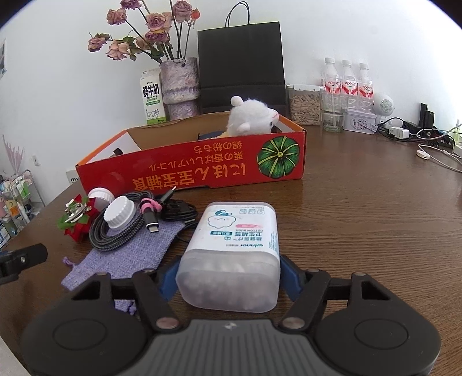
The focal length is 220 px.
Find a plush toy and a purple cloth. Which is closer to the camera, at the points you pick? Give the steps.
Plush toy: pixel (251, 116), depth ≈ 23.5 cm
Purple cloth: pixel (146, 248), depth ≈ 18.7 cm
Depths: 18.7 < 23.5
Closer: purple cloth
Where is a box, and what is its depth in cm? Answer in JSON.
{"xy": [170, 157], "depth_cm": 25.6}
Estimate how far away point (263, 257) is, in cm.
11.1
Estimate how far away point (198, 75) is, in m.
0.601
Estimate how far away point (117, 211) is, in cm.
21.2
